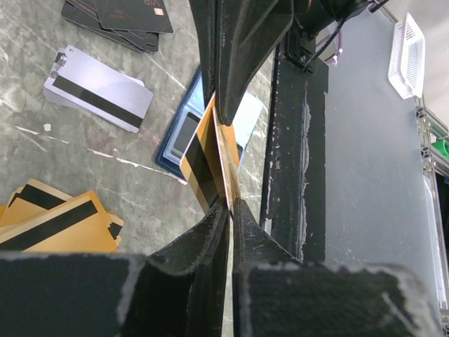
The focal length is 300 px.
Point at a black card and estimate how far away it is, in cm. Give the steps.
Position in the image: (141, 15)
Edges: (98, 16), (168, 16)
Size in pixels = 168 - 98 = 70 px
Physical size ≈ 8.2 cm
Distance from the camera = focal length * physical size / size in pixels = 300 * 8.2 / 70 = 35.1 cm
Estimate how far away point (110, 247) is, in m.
0.269
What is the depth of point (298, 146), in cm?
47.9
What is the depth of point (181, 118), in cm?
35.0
